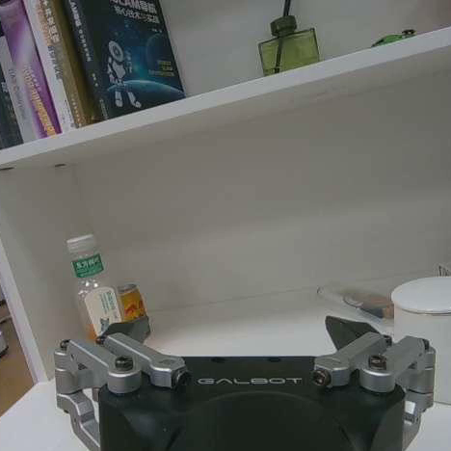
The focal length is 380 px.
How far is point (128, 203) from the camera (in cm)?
72.5
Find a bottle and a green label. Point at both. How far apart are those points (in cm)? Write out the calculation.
Bottle: pixel (97, 299), depth ≈ 53.5 cm
Green label: pixel (87, 267), depth ≈ 53.9 cm
Difference across the image ≈ 4.7 cm
Depth difference = 53.9 - 53.5 = 0.4 cm
Total distance = sqrt(difference across the image^2 + depth difference^2) = sqrt(4.7^2 + 0.4^2) = 4.7 cm
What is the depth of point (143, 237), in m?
0.73
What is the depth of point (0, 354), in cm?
266.7
